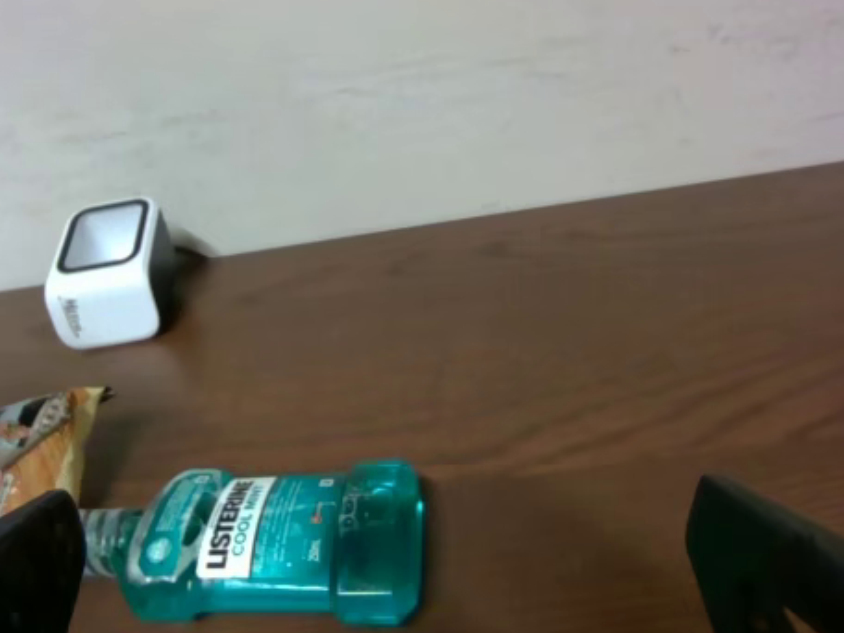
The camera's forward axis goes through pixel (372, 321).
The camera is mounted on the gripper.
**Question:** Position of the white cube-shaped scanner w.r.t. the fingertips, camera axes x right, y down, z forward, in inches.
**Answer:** (-8.1, -2.8, 14.8)

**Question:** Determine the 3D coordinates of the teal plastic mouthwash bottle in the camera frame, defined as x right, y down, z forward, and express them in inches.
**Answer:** (-1.9, 3.7, 10.0)

